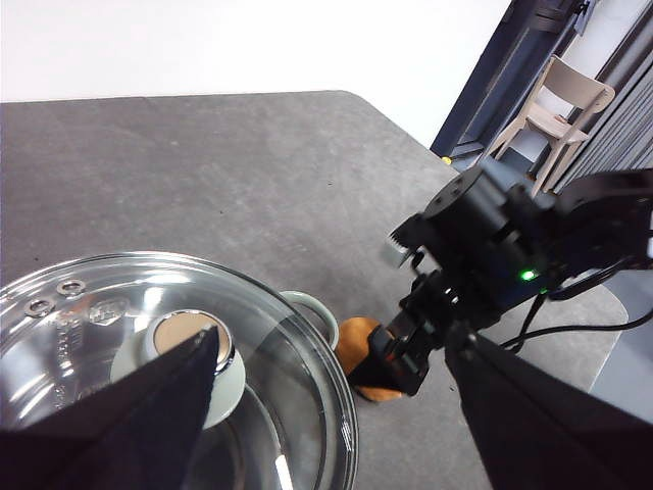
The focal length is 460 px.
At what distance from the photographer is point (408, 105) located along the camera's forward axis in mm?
1387

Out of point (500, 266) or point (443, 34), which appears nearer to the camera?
point (500, 266)

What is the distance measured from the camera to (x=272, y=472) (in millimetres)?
362

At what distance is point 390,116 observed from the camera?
1359 mm

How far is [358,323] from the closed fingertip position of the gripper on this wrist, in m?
0.364

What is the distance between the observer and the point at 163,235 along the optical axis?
558mm

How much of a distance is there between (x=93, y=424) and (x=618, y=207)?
0.326 meters

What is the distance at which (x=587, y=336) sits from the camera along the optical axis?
2.435 ft

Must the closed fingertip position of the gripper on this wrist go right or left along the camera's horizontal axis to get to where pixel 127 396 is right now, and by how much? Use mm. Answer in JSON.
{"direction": "left", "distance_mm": 40}

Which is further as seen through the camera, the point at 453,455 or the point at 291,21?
the point at 291,21

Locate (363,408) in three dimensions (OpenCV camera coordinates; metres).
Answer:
(0.031, 0.171, 0.485)

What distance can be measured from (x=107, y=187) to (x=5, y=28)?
0.760 feet

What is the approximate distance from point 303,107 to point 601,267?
2.459 feet

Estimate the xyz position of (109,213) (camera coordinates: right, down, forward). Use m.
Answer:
(-0.266, -0.038, 0.550)

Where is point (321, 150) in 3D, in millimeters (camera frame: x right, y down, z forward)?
(-23, -177, 861)

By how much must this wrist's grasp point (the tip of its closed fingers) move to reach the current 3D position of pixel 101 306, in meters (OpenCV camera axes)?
(-0.159, 0.015, 0.187)

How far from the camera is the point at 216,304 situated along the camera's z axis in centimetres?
36.0

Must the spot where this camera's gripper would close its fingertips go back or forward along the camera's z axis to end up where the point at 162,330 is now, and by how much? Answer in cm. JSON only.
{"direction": "forward", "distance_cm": 11.0}

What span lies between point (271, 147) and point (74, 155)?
30.7cm

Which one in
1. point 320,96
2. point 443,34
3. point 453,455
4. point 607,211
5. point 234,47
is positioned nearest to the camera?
point 607,211

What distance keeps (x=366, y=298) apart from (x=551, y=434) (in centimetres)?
53.1

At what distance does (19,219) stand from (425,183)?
67.6 cm

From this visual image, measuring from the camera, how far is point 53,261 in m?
0.475

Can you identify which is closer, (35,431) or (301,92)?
(35,431)

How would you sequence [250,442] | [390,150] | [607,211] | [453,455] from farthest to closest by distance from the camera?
1. [390,150]
2. [453,455]
3. [250,442]
4. [607,211]

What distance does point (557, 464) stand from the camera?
82 mm

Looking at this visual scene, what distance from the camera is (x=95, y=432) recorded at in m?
0.078
